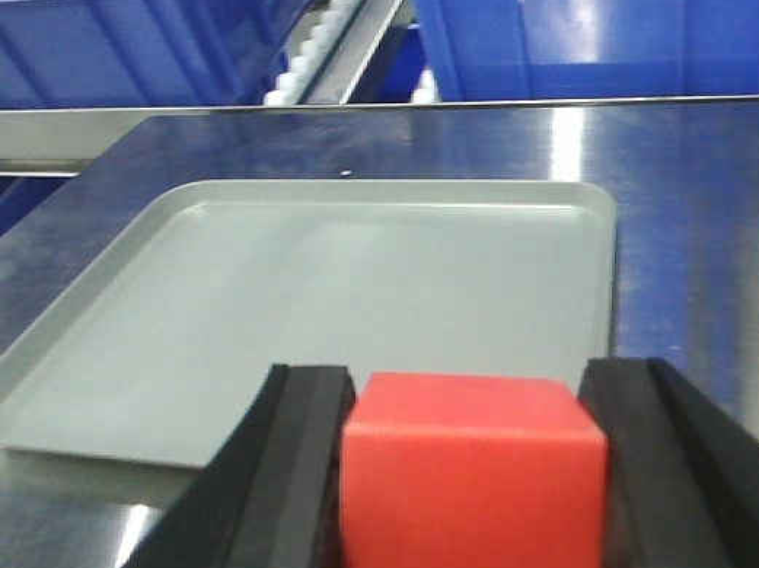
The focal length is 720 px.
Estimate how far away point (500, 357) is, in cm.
40.9
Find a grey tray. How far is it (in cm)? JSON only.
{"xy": [290, 315], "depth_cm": 47.1}
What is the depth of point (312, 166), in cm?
60.7
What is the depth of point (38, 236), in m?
0.59
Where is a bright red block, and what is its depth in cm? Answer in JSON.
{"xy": [471, 488], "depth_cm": 8.6}
